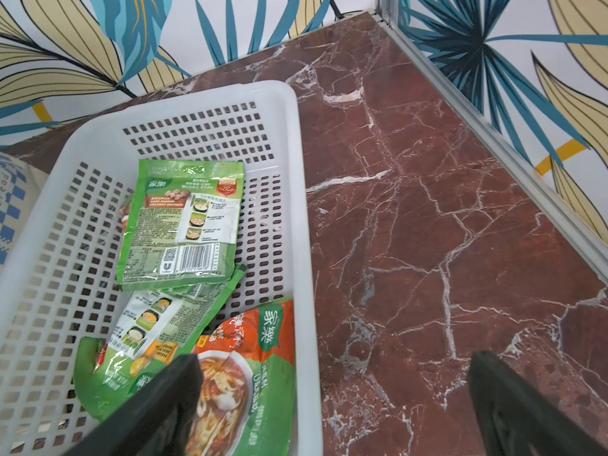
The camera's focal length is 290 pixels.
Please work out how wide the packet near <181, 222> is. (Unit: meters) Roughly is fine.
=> 0.13 m
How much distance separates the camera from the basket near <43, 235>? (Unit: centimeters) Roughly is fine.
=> 27 cm
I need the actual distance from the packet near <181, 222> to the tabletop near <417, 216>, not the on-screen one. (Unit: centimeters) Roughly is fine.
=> 28 cm
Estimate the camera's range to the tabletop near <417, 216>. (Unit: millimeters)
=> 336 mm
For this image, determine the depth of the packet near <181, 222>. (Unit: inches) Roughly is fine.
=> 13 in
